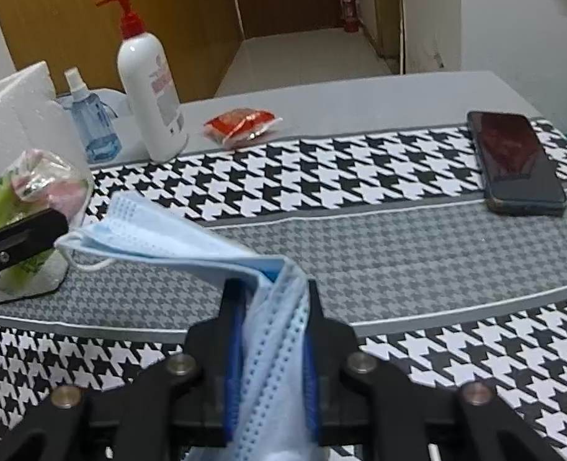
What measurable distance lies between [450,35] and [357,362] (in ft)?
4.84

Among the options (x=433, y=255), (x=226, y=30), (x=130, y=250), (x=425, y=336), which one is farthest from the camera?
(x=226, y=30)

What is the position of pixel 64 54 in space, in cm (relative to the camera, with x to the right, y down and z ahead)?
(-92.3, -72.3, 128.2)

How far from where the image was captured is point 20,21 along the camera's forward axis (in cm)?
115.5

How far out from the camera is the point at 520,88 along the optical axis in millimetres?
1193

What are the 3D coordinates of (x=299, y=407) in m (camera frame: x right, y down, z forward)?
(0.004, 0.045, 0.090)

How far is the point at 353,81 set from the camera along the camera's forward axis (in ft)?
1.67

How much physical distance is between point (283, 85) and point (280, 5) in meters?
1.48

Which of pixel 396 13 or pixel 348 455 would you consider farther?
pixel 396 13

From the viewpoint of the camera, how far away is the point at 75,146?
370mm

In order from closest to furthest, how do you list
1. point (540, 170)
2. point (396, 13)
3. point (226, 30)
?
point (540, 170), point (396, 13), point (226, 30)

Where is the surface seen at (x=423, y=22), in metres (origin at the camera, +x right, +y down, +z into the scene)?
(0.655, -0.933, 1.470)

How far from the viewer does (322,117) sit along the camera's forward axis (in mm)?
443

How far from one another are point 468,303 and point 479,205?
0.10 metres

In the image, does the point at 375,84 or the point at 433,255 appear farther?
the point at 375,84

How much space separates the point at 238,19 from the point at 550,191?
3.84m

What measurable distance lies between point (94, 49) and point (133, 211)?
152.6 centimetres

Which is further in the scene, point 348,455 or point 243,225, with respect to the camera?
point 243,225

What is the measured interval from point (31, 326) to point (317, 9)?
3873 millimetres

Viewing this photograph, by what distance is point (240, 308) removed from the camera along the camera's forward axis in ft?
0.34

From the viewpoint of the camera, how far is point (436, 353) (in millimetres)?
209

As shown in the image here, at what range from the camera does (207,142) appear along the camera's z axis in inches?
17.34

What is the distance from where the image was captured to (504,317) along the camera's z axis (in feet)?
0.70
